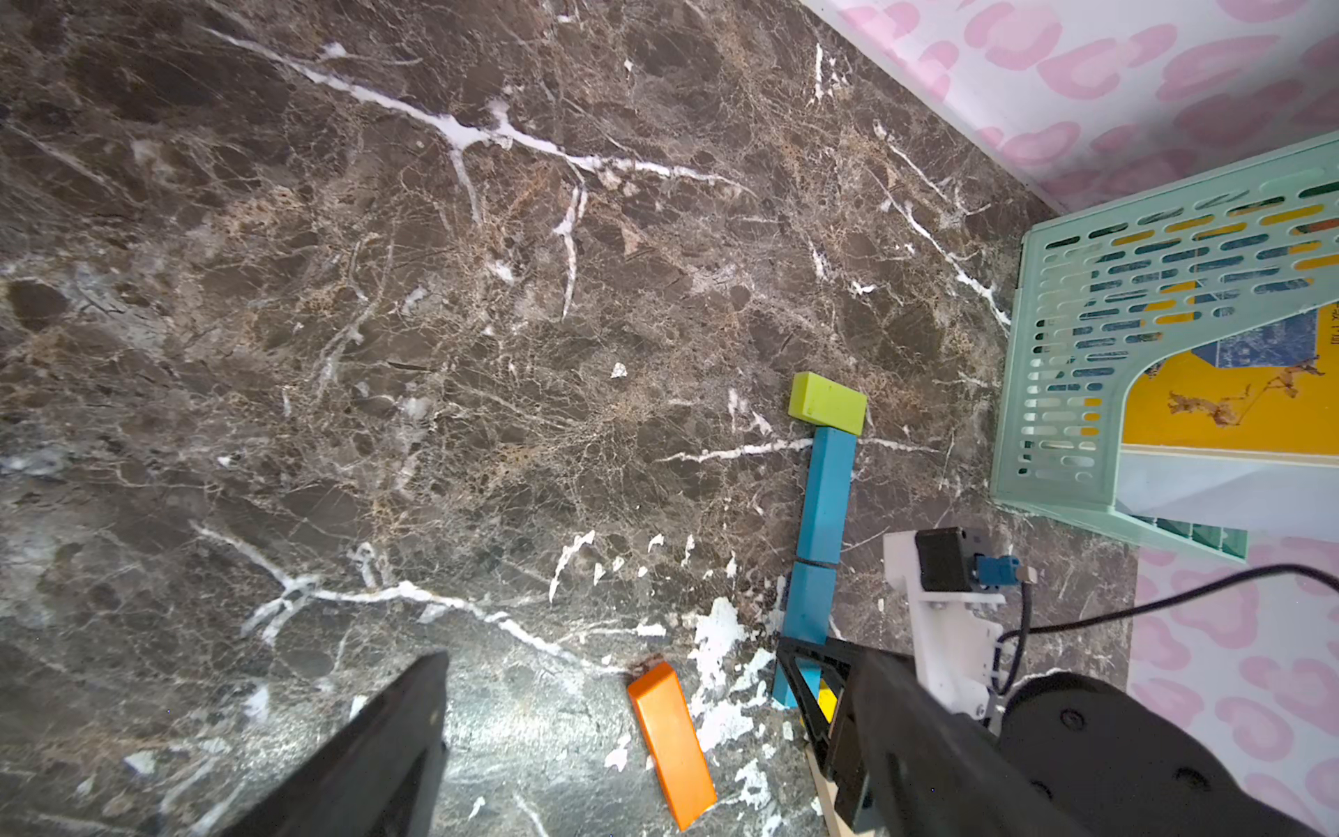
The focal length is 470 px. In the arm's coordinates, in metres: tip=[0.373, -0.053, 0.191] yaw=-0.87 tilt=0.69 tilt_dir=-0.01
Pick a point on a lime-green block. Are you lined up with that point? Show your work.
Lime-green block: pixel (827, 405)
Going straight down, the gripper lands at: (496, 532)
Gap right in the picture ≈ 0.223 m
Gap up in the picture ≈ 0.069 m
Picture right, in the arm's axes = (cos(yaw), sin(yaw)) = (cos(-0.87), sin(-0.87)) = (0.645, -0.764)
Picture up, in the arm's axes = (-sin(yaw), cos(yaw)) = (0.764, 0.645)
Move = gap right × picture right + gap up × picture up = 0.223 × (0.645, -0.764) + 0.069 × (0.764, 0.645) = (0.197, -0.126) m
New position = tip + move = (0.373, -0.053) + (0.197, -0.126) = (0.570, -0.179) m
Length of the move = √(0.197² + (-0.126)²) = 0.234 m
Lined up (within 0.02 m)? 0.234 ≥ 0.02, so no
